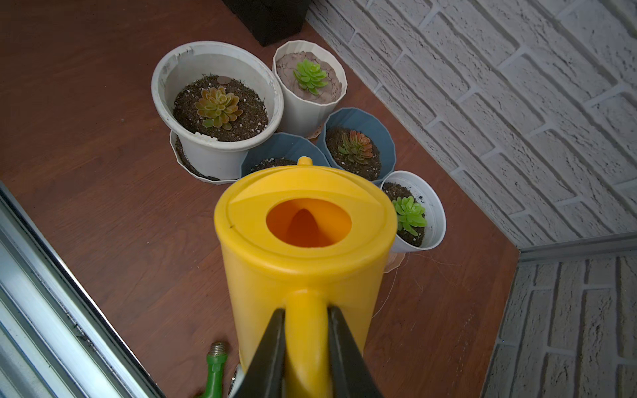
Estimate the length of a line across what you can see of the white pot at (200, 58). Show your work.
Actual size: about 16.6 cm
Edge pixels: (159, 62), (263, 141)
Size in the image = sqrt((263 - 159)^2 + (141 - 62)^2) = 131 px
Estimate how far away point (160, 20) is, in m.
0.496
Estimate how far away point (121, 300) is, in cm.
30.7
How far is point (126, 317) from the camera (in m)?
0.302
